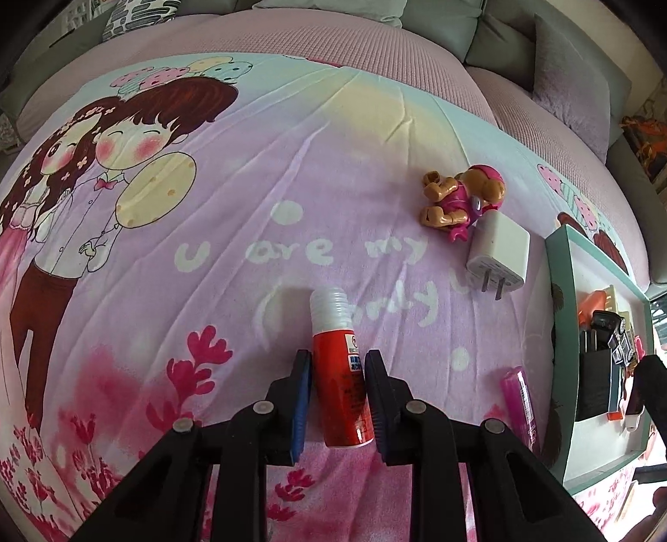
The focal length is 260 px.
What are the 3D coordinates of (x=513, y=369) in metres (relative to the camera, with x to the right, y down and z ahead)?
(0.118, 0.061, 0.133)

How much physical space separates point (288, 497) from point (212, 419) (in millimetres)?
52

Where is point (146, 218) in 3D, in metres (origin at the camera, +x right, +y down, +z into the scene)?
(-0.120, -0.036, 0.136)

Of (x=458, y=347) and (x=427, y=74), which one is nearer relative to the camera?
(x=458, y=347)

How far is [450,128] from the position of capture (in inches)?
9.07

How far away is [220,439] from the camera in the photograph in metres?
0.065

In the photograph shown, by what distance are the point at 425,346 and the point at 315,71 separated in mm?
293

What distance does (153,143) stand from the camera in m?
0.159

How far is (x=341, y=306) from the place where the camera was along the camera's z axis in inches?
4.84

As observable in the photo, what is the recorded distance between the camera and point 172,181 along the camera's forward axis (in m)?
0.149

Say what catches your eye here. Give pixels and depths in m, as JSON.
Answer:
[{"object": "glue bottle", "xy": [340, 364], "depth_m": 0.107}]

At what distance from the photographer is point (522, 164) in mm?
241

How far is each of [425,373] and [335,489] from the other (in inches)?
3.04

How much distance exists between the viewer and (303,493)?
0.091 m

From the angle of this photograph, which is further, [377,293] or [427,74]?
[427,74]

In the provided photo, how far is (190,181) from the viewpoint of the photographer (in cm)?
15.1

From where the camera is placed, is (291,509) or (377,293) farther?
(377,293)

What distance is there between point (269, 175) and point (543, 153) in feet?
1.597
